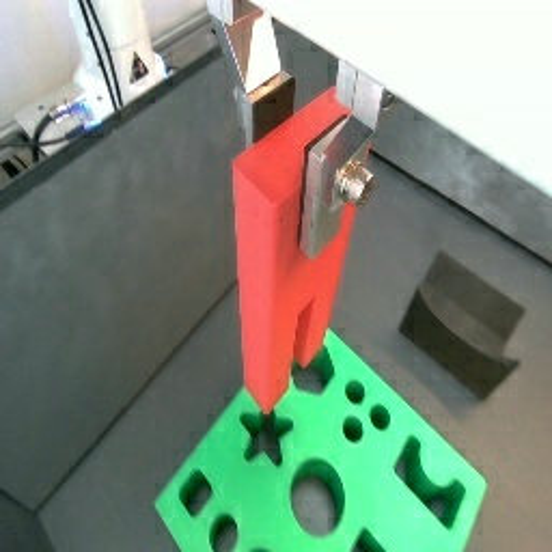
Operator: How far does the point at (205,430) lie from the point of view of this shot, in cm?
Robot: 39.9 centimeters or so.
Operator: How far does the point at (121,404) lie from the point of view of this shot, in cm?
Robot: 40.4 centimeters or so.
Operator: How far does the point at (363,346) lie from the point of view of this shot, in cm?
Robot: 44.9 centimeters or so.
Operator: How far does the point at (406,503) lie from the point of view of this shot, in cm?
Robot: 31.7 centimeters or so.
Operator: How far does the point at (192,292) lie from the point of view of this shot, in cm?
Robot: 45.5 centimeters or so.
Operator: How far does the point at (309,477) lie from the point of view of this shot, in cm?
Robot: 37.0 centimeters or so.
